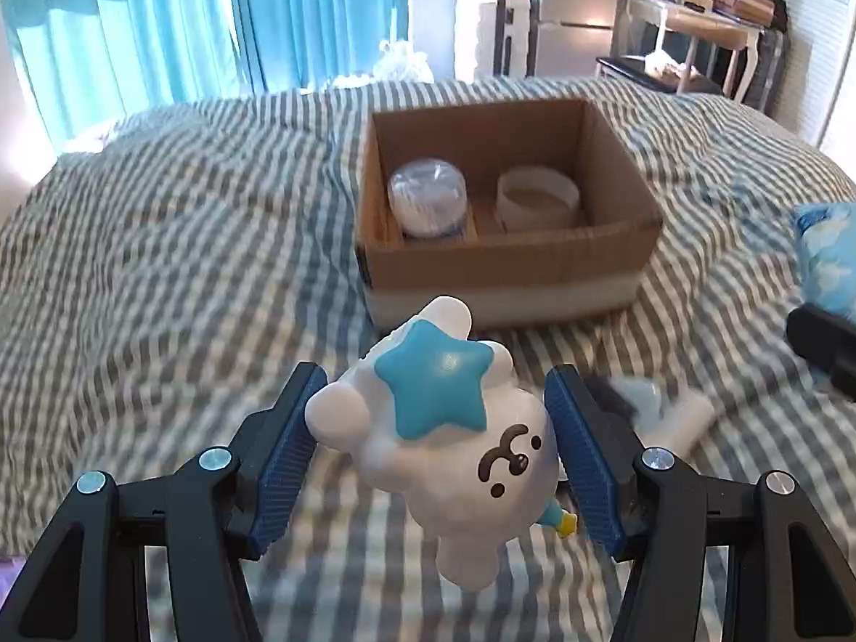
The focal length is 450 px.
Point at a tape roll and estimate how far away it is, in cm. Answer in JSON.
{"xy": [537, 197], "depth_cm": 46.4}
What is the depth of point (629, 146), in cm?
55.8
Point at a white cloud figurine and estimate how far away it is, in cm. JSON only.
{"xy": [452, 444], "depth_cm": 9.1}
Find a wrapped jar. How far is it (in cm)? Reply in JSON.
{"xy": [428, 197], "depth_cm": 34.8}
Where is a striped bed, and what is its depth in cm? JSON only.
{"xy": [125, 234], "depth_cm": 36.1}
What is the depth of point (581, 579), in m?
0.201
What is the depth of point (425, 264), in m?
0.291
